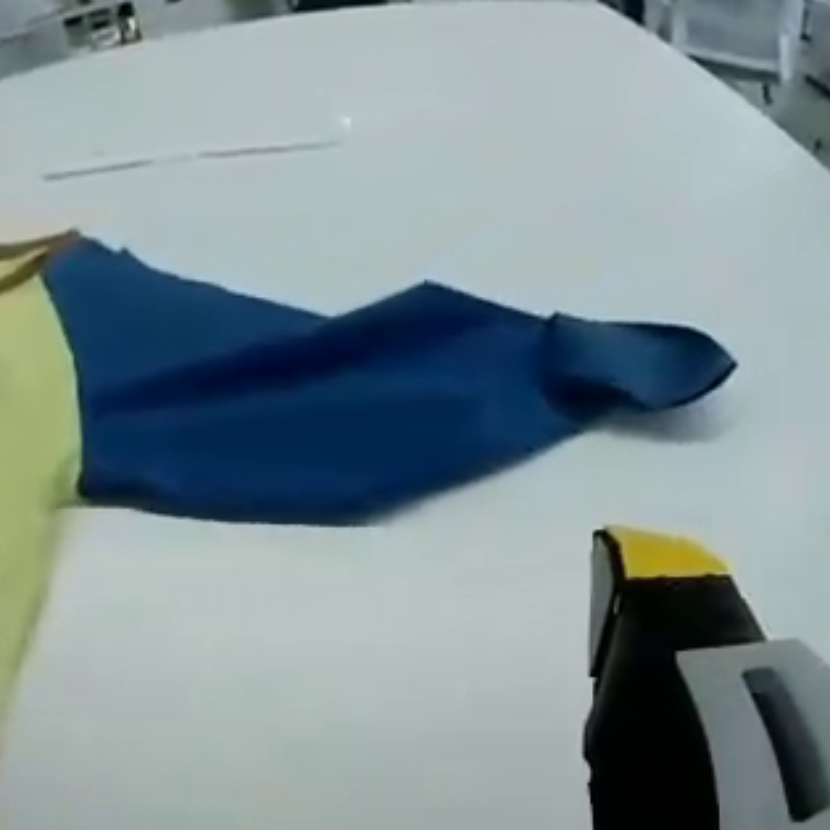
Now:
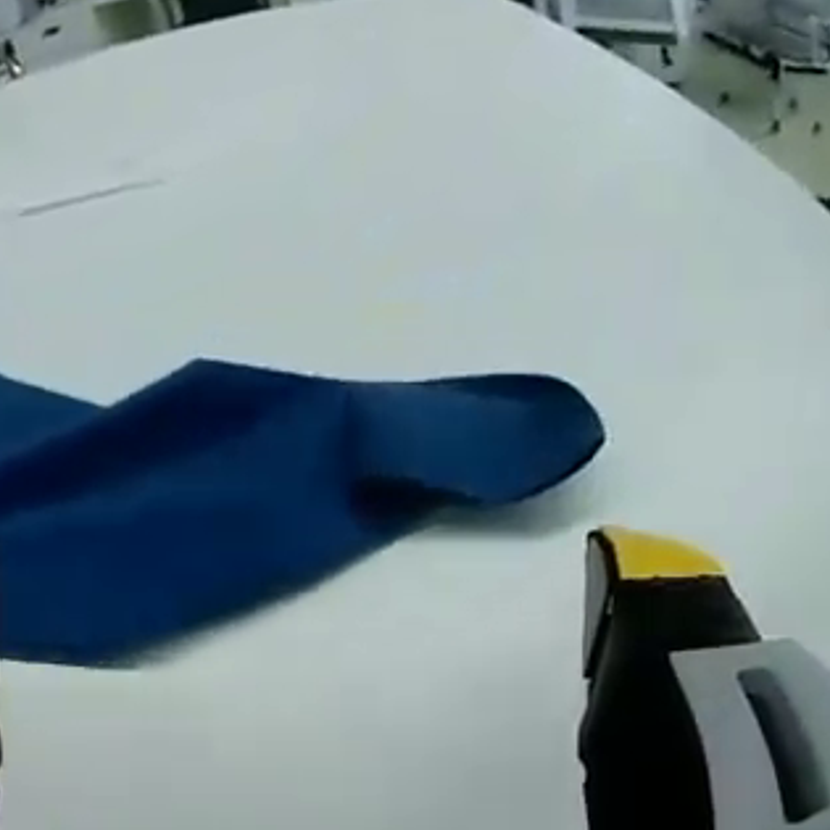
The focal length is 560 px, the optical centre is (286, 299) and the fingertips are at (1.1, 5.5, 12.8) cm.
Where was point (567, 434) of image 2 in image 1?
[708, 361]
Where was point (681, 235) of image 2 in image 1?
[782, 247]
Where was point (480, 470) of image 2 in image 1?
[647, 381]
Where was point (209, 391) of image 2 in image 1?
[423, 310]
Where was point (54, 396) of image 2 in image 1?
[273, 306]
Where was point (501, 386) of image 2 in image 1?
[654, 329]
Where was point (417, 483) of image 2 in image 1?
[604, 386]
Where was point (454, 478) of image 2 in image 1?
[630, 384]
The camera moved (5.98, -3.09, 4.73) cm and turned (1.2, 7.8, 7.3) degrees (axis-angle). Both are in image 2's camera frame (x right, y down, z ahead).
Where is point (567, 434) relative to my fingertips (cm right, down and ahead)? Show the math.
Match in image 1: (708, 361)
Lens distortion: too large to triangulate
Depth by eye ~ 15.6 cm
Right of the camera ~ 8.8 cm
Down from the camera ~ 4.2 cm
Offset = (right, down, depth) - fingertips = (8.8, 4.2, 15.6) - (1.1, 5.5, 12.8) = (7.7, -1.3, 2.8) cm
Between the fingers? no
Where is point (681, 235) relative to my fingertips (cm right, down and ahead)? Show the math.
Match in image 1: (782, 247)
Lens distortion: too large to triangulate
Depth by eye ~ 23.9 cm
Right of the camera ~ 20.7 cm
Down from the camera ~ -3.3 cm
Offset = (right, down, depth) - fingertips = (20.7, -3.3, 23.9) - (1.1, 5.5, 12.8) = (19.6, -8.8, 11.1) cm
Between the fingers? no
